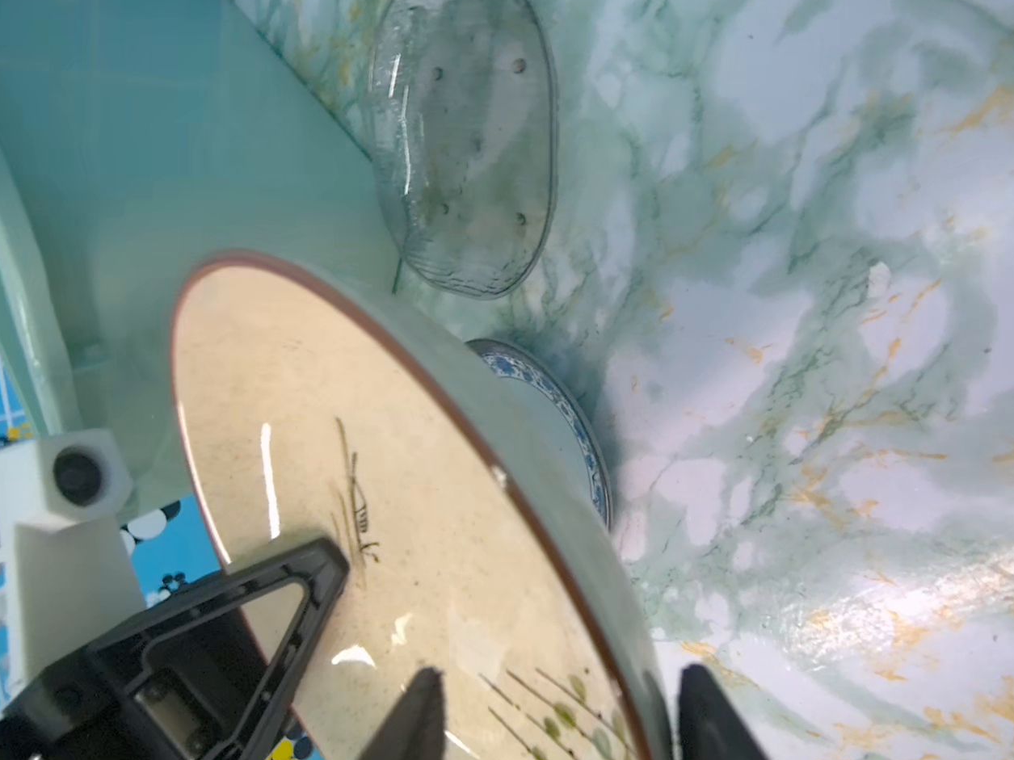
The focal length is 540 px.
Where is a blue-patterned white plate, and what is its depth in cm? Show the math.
Pixel: (549, 405)
Endpoints: (498, 342), (611, 495)
Apparent size = √((611 − 498)² + (495 − 342)²) = 190 px
Physical size ≈ 10.0 cm
Depth = focal length × physical size ÷ apparent size = 540 × 10.0 ÷ 190 = 28.4 cm
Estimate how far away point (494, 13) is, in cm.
26.1
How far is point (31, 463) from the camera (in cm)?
18.4
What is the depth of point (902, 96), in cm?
16.7
